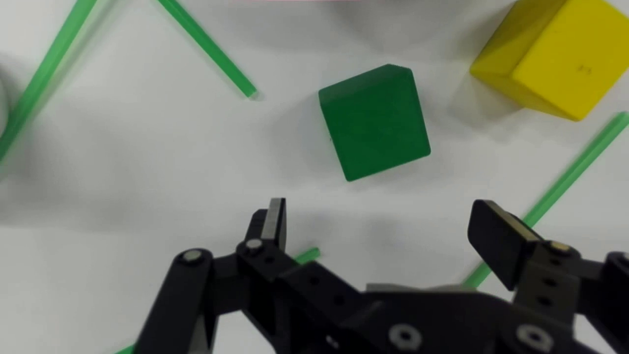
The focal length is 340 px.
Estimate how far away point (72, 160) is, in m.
0.244
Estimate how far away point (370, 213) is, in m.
0.258
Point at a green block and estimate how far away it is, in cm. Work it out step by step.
Position in the image: (370, 103)
Opposite edges: (331, 135), (420, 105)
Apparent size = √((420 - 331)² + (135 - 105)²) = 94 px
Real size ≈ 4.8 cm
Depth = focal length · real size / apparent size = 340 · 4.8 / 94 = 17.4 cm
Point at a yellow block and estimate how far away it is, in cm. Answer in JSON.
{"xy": [553, 58], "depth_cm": 16.9}
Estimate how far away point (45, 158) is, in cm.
24.4
